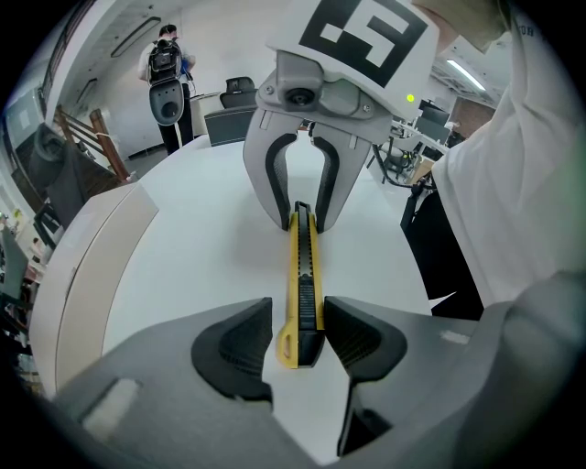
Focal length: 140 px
Okay, how far behind pixel x=303, y=254 does pixel x=210, y=231 sit? In m, please. Answer: 0.025 m
How far away from the viewer does pixel x=269, y=284 sit? In m, please. Answer: 0.120 m
Seen from the camera, which is farther off, pixel x=407, y=159 or pixel x=391, y=211? Answer: pixel x=407, y=159
Of pixel x=329, y=252 and pixel x=311, y=289, which one is farther from the camera? Answer: pixel x=329, y=252
